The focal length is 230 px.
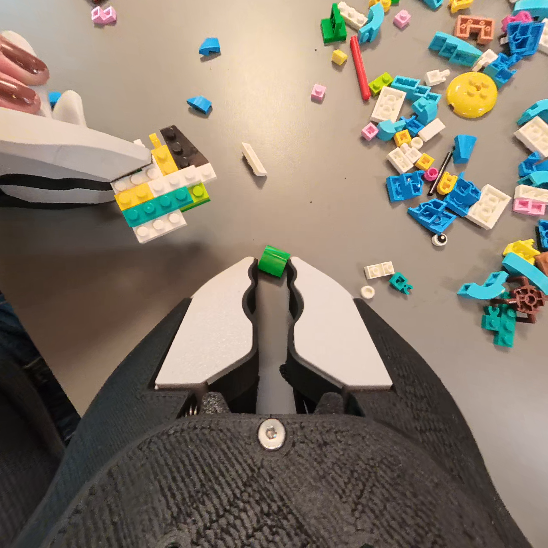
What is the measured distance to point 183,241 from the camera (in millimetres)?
153

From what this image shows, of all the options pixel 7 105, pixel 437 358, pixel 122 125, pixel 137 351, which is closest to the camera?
pixel 137 351

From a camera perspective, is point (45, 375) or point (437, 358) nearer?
point (437, 358)

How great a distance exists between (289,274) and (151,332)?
2.84 inches

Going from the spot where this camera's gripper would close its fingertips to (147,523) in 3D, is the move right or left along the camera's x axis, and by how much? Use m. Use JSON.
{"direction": "left", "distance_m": 0.021}

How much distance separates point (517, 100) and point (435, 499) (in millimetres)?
237

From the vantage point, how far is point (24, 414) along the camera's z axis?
19.3 centimetres

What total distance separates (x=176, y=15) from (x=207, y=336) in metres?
0.24

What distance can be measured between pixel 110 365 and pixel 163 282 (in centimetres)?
6.0

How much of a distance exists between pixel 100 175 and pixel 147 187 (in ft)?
0.07

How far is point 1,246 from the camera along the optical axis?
0.513ft

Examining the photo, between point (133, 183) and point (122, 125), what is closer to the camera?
point (133, 183)

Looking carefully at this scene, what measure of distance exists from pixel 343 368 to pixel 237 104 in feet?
0.60

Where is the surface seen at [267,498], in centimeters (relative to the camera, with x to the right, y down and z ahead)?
(-0.1, 4.0, 4.1)

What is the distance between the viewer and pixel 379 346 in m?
0.07

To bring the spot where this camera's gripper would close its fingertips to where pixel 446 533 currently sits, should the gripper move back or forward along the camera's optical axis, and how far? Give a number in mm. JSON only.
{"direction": "back", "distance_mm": 106}

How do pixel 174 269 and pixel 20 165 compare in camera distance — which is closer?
pixel 20 165

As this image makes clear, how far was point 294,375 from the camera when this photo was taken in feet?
0.25

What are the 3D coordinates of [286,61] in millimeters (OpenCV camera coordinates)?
(9, -152, 165)

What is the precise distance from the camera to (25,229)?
0.16 metres

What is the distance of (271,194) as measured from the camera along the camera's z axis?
0.15 m

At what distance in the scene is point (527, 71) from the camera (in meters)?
0.16

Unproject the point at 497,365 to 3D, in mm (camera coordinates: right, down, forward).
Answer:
(133, 55, 137)

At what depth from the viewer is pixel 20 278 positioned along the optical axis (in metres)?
0.15

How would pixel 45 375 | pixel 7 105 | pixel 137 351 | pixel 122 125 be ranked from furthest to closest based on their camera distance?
1. pixel 45 375
2. pixel 122 125
3. pixel 7 105
4. pixel 137 351

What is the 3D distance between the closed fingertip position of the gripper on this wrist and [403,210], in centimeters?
9.0

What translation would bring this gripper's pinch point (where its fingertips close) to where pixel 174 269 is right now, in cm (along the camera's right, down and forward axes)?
(-6.6, 0.7, 0.8)
